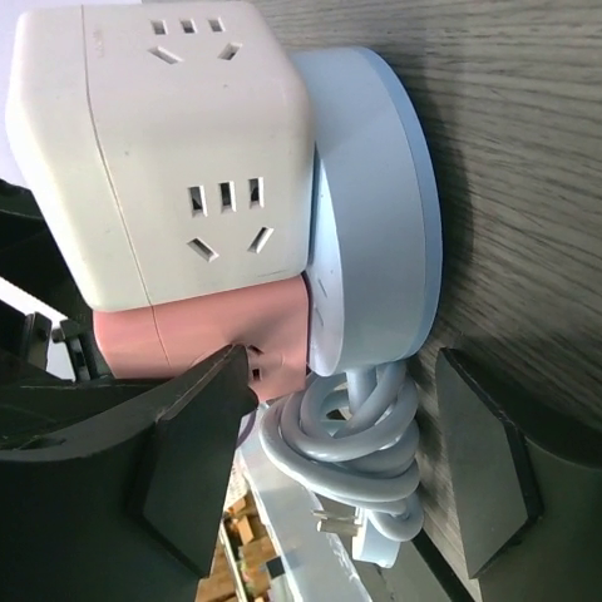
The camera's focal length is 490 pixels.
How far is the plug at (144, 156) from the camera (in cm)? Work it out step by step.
True size ≈ 5.7 cm
Edges: (19, 162), (312, 148)
Size in pixels = √((312 − 19)² + (162 − 148)²) = 293 px
Distance from the camera = focal length × true size ÷ size in pixels = 490 × 5.7 ÷ 293 = 9.5 cm
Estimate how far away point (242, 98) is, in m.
0.097
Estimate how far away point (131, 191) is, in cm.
9.7
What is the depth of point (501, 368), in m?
0.131
